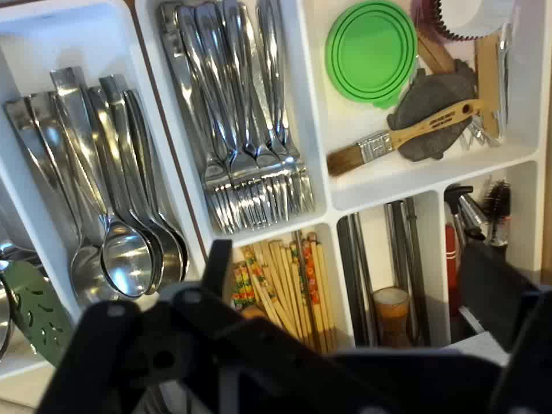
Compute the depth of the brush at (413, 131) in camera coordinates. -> Its depth is about 0.43 metres.
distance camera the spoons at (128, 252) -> It's roughly 0.37 metres from the lens.
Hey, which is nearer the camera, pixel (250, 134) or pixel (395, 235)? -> Pixel (250, 134), I think.
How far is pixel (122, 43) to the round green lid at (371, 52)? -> My estimate is 0.22 metres.
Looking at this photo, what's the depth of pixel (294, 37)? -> Somewhere near 0.36 metres.
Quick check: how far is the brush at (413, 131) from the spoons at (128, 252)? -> Roughly 0.30 metres in a straight line.
